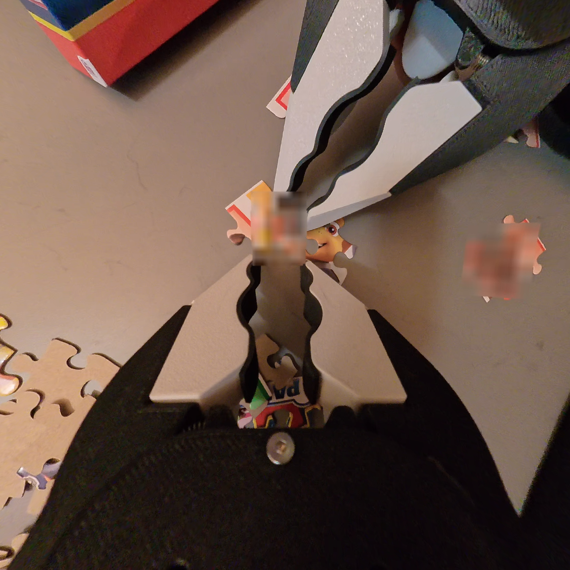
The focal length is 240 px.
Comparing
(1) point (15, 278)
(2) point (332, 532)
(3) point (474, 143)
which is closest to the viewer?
(2) point (332, 532)

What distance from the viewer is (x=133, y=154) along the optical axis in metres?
0.147

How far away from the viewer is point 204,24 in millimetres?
162

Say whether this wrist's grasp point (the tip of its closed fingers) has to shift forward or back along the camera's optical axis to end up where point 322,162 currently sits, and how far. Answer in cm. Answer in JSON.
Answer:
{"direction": "forward", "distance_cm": 1.9}

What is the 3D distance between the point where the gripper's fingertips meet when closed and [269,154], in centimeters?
7.7

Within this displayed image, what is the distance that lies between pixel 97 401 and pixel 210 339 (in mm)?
32

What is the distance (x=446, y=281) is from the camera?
18.4 centimetres

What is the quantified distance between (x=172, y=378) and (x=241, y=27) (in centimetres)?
22.8

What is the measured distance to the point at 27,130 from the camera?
13.7 centimetres

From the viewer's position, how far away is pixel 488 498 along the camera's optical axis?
4.7cm

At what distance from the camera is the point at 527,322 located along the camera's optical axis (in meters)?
0.195

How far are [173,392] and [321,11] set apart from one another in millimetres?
141

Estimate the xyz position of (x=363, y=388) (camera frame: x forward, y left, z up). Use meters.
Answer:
(0.066, -0.022, -0.028)

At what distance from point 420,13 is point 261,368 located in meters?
0.179

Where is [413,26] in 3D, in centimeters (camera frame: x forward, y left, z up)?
(9.4, -5.1, 10.2)

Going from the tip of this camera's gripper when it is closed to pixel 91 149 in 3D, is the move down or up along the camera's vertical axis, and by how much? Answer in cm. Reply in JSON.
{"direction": "up", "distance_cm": 6.7}

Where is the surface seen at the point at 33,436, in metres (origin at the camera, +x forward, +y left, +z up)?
(0.124, 0.131, -0.079)

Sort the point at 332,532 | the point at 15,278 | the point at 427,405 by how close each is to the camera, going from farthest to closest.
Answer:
the point at 15,278 → the point at 427,405 → the point at 332,532

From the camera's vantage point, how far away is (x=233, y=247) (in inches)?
6.11

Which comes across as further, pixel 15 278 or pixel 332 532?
pixel 15 278

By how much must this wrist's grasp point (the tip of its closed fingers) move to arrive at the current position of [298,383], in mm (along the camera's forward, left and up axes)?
(3, -9, -78)

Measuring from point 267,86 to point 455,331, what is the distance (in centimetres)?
22.6

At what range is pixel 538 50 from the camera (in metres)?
0.074

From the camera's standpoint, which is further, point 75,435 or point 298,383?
point 298,383

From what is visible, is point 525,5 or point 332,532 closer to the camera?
point 332,532

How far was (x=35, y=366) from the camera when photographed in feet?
0.422

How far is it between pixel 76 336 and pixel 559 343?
353mm
